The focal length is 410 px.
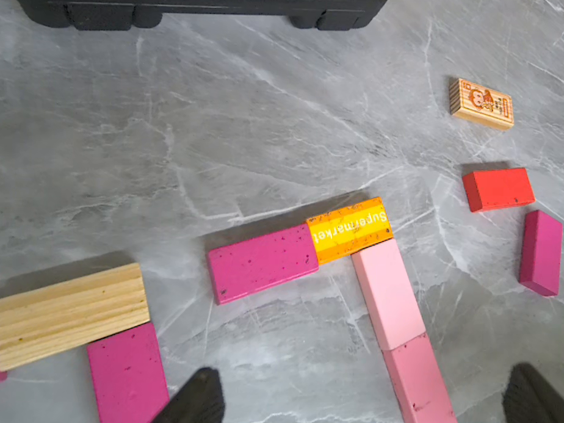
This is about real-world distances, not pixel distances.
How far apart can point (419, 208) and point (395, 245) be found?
46 mm

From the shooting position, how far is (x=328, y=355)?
0.262 metres

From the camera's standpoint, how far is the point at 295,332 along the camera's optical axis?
26.1 centimetres

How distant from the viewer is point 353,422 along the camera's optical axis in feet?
0.844

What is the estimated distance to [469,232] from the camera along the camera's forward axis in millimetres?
310

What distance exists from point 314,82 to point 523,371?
253mm

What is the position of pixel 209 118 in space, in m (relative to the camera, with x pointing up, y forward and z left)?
(0.058, 0.277, 0.045)

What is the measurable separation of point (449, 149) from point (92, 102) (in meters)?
0.257

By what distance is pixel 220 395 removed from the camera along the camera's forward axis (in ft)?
0.346

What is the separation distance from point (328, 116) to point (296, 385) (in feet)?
0.552

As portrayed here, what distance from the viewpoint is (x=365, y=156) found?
301 mm

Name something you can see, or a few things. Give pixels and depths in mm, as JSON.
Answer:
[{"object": "magenta block", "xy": [262, 263], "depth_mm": 249}, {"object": "orange block", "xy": [350, 229], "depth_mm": 269}]

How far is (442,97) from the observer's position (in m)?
0.335

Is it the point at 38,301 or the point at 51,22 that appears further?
the point at 51,22

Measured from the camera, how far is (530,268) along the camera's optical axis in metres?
0.303

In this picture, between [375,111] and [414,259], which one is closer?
[414,259]

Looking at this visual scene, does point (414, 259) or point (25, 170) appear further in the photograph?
point (414, 259)

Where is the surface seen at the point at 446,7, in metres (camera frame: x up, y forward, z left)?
(0.189, 0.365, -0.161)
